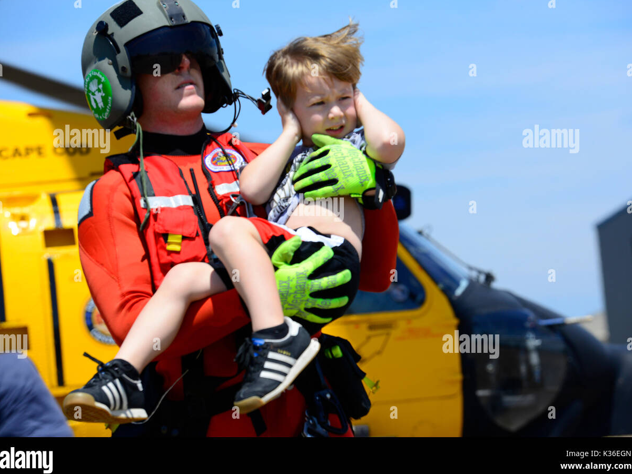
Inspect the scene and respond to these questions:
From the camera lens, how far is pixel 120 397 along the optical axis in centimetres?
162

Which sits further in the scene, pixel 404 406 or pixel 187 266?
pixel 404 406

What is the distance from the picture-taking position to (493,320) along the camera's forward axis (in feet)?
15.0

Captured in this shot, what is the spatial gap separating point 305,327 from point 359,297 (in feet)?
8.97

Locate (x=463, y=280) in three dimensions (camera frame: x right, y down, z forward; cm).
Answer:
(105, 31, 482)

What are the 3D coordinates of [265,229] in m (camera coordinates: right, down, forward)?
(-0.13, -0.02, 1.77)

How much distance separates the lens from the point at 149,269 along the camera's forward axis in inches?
74.7

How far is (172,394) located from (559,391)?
136 inches

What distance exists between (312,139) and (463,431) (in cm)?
308

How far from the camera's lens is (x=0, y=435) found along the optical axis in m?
3.16

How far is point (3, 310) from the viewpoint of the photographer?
4.00 metres

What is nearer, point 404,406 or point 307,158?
point 307,158

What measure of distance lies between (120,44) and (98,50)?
0.11 metres

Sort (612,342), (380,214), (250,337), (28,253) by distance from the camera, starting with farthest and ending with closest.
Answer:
(612,342) > (28,253) > (380,214) > (250,337)

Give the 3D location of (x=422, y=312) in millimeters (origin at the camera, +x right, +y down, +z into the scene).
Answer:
(711, 506, 4520)

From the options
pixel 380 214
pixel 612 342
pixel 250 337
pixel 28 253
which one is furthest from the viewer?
pixel 612 342

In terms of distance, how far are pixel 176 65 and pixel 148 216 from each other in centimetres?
46

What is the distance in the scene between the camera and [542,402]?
461 cm

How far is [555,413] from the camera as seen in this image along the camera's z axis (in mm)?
4635

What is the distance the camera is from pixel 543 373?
182 inches

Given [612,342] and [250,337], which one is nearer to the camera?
[250,337]

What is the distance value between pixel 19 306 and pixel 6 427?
1.01 metres

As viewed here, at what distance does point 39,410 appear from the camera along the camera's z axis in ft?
10.9
